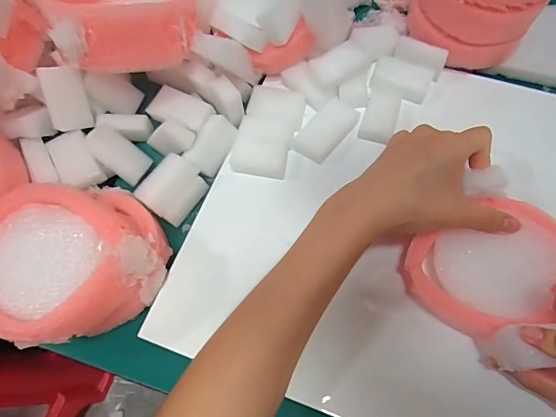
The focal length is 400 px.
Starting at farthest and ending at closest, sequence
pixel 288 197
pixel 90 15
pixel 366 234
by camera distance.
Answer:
1. pixel 288 197
2. pixel 90 15
3. pixel 366 234

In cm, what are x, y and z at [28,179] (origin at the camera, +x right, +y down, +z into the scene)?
(-18.6, -2.1, 31.0)

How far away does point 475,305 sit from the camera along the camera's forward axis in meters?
0.25

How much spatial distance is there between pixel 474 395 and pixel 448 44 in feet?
0.87

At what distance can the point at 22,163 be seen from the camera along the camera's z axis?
0.31m

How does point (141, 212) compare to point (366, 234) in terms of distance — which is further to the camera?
point (141, 212)

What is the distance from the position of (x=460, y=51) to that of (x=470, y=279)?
19.1 cm

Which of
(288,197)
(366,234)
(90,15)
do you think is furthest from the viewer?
(288,197)

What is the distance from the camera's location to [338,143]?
32.2cm

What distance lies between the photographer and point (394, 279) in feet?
0.92

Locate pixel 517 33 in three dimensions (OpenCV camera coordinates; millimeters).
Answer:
(193, -141, 310)

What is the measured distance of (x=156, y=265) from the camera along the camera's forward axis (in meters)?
0.27

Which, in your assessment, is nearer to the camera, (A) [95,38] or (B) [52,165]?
(A) [95,38]

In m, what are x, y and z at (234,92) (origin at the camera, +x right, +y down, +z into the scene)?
(-0.034, -0.093, 0.321)

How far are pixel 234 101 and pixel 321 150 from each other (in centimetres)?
8.0

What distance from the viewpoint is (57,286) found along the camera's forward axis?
24.8cm

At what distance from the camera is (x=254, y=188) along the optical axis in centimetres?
31.6

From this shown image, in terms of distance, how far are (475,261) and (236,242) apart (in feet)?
0.55

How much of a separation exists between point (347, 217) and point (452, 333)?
4.44 inches

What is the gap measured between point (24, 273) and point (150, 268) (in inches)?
2.85

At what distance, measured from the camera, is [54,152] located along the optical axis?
1.055ft

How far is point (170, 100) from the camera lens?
0.34 meters

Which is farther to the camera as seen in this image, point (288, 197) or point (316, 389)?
point (288, 197)
